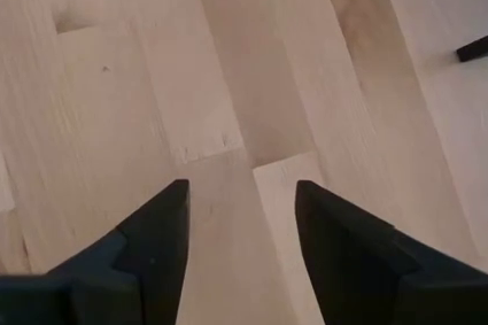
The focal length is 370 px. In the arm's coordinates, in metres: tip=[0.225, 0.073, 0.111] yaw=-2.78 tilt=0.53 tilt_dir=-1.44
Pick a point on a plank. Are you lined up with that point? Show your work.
Plank: pixel (278, 176)
Where the gripper would land: (204, 192)
Error right in the image ~ 0.049 m
Error up in the image ~ 0.010 m
Image right, in the arm's axes = (cos(yaw), sin(yaw)) = (cos(-2.78), sin(-2.78)) = (-0.935, -0.354)
Image up, in the arm's axes = (-sin(yaw), cos(yaw)) = (0.354, -0.935)
Move = error right * image right + error up * image up = 0.049 * (-0.935, -0.354) + 0.010 * (0.354, -0.935) = (-0.042, -0.027) m
Goal = tip + move = (0.225, 0.073) + (-0.042, -0.027) = (0.183, 0.046) m
Distance to move = sqrt((-0.042)**2 + (-0.027)**2) = 0.050 m
Lined up (within 0.02 m)? 0.050 >= 0.02, so no
